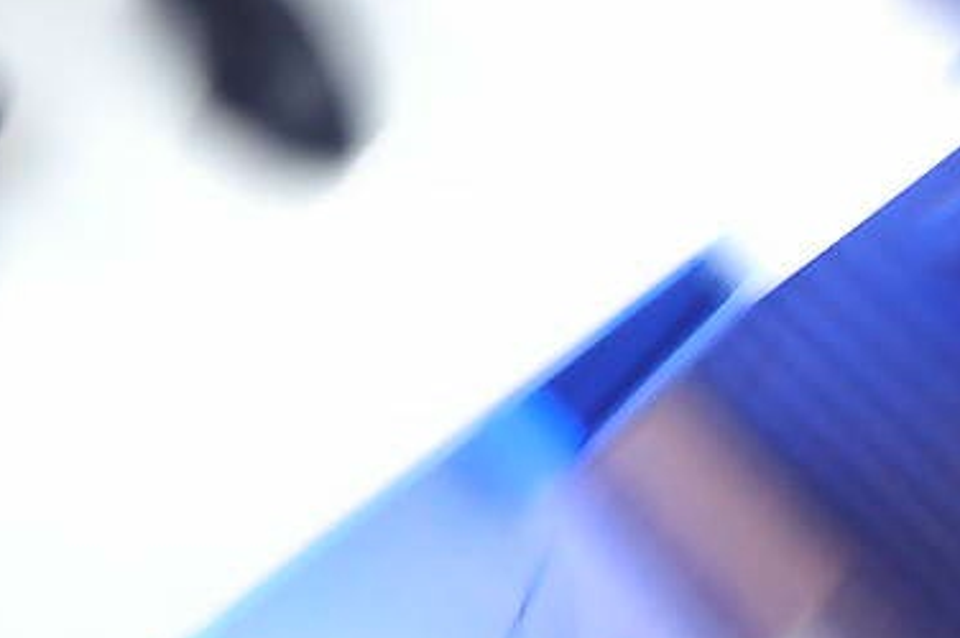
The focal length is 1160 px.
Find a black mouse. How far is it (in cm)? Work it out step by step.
Position in the image: (269, 70)
Edge pixels: (210, 89), (305, 25)
Span in the image = sqrt((305 - 210)^2 + (89 - 25)^2) = 115 px
Actual span: about 4.1 cm
Depth = focal length * actual span / span in the image = 1160 * 4.1 / 115 = 41.4 cm
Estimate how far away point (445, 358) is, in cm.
38.9
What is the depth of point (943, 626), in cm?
125.3
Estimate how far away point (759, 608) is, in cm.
124.4
